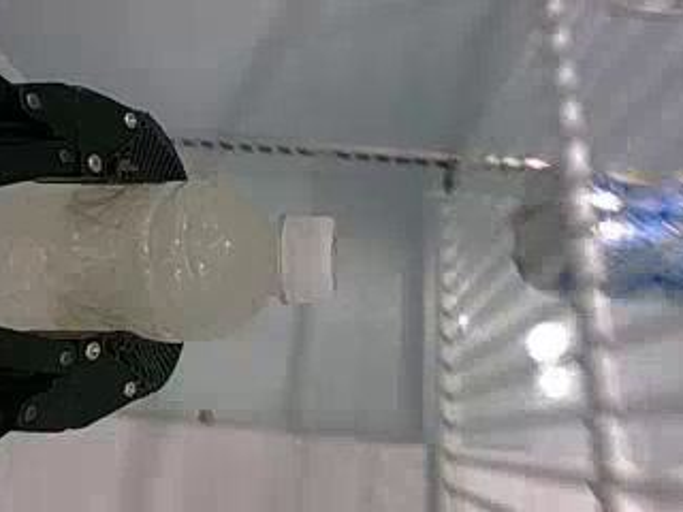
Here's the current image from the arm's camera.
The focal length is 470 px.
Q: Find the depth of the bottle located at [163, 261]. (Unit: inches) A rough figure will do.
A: Close to 5 inches.
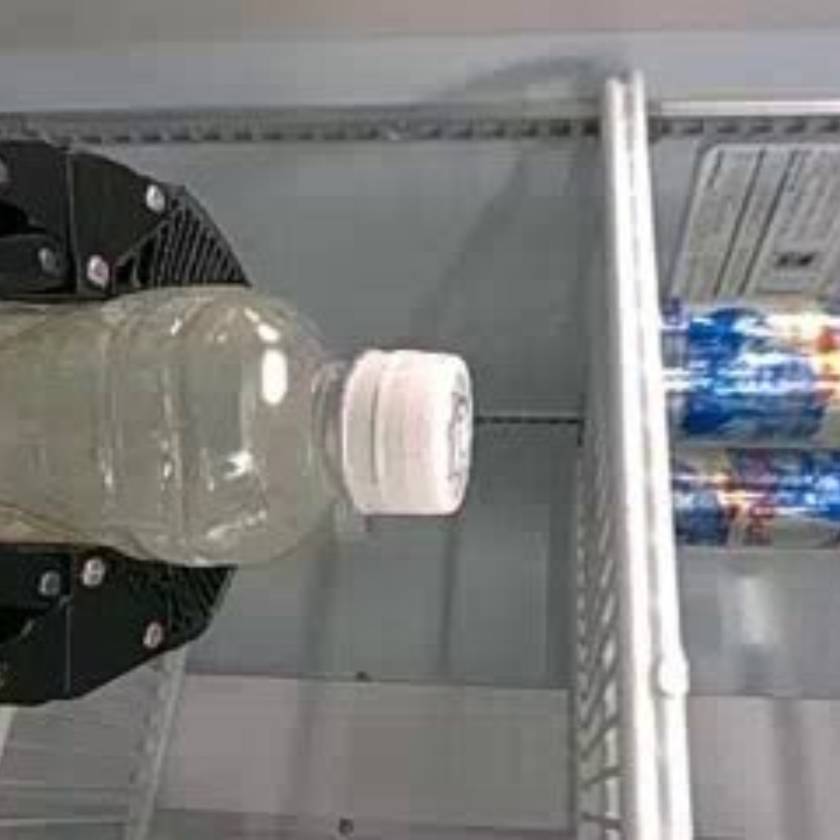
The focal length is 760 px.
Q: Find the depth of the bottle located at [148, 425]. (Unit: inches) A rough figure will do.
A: Close to 5 inches.
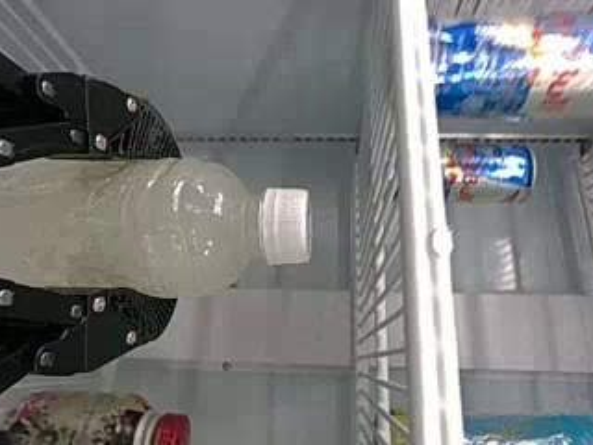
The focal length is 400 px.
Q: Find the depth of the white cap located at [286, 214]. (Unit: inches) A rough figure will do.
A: Close to 6 inches.
